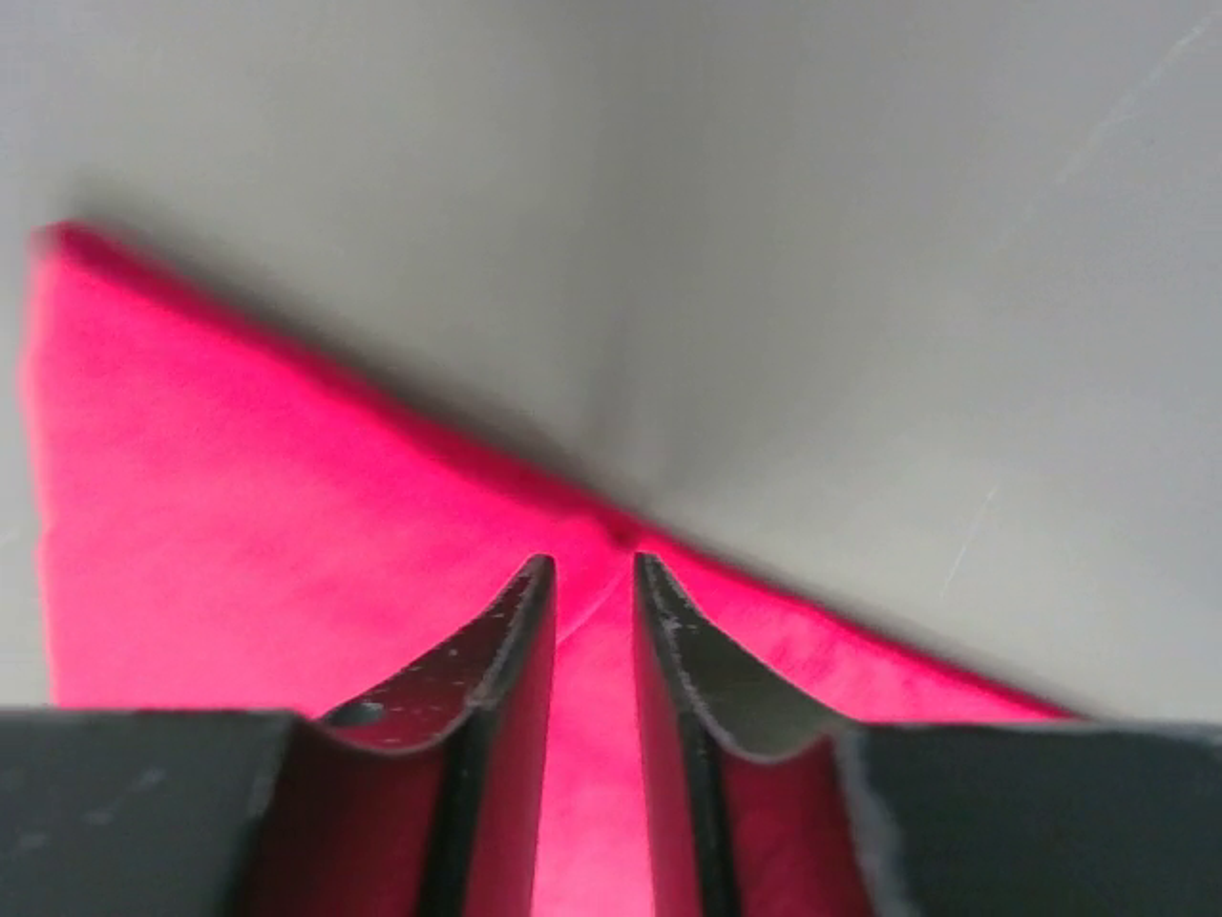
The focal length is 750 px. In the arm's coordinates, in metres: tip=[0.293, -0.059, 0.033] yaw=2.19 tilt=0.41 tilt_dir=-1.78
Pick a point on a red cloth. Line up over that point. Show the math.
Red cloth: pixel (264, 535)
Spot straight below the gripper: (613, 520)
Gap right in the image ≈ -0.093 m
Gap up in the image ≈ -0.023 m
Image right, in the arm's axes = (cos(yaw), sin(yaw)) = (cos(2.19), sin(2.19)) = (-0.580, 0.814)
Image up, in the arm's axes = (-sin(yaw), cos(yaw)) = (-0.814, -0.580)
Move = gap right · image right + gap up · image up = -0.093 · (-0.580, 0.814) + (-0.023) · (-0.814, -0.580) = (0.073, -0.062) m
Goal = tip + move = (0.293, -0.059) + (0.073, -0.062) = (0.366, -0.121) m
Length of the move = √(0.073² + (-0.062)²) = 0.096 m
Already lined up (within 0.02 m)? 0.096 ≥ 0.02, so no
